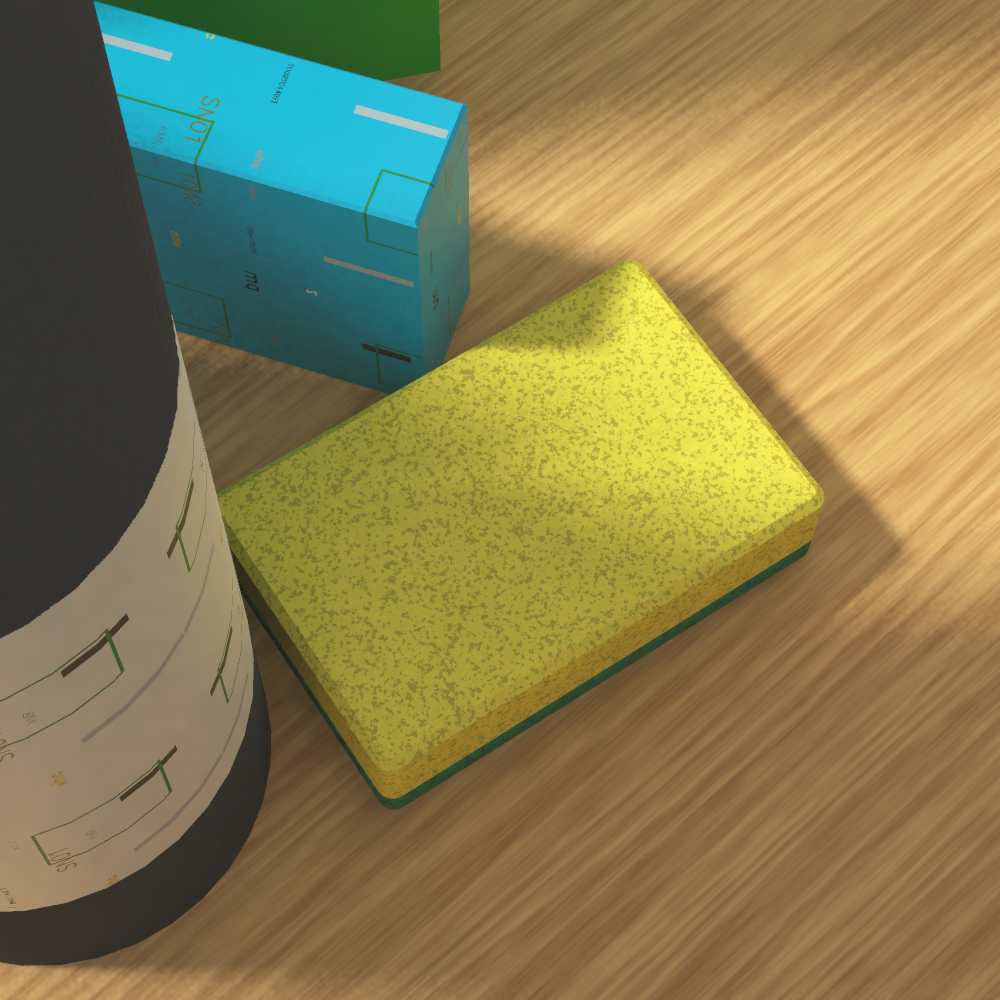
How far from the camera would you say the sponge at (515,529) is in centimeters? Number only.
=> 45.0
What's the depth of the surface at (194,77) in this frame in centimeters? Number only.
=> 44.0
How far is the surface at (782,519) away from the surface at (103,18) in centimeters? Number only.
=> 16.9
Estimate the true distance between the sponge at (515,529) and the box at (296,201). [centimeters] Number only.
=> 7.8
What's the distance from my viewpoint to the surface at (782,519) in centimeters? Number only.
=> 45.2
